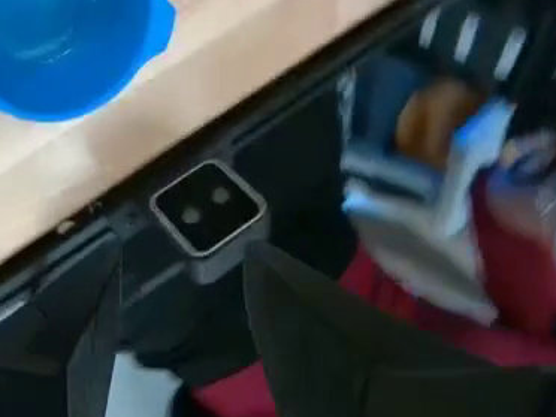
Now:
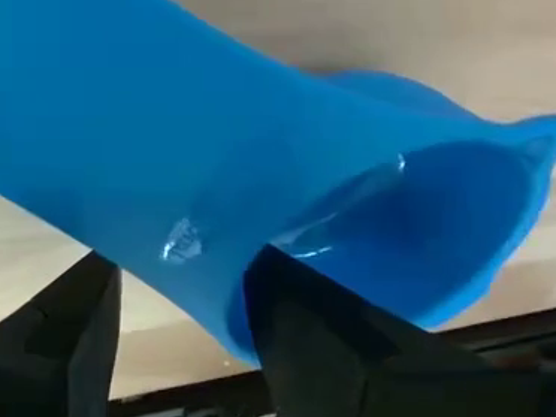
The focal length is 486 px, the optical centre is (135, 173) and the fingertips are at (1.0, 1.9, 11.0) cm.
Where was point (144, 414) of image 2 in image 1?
[77, 233]
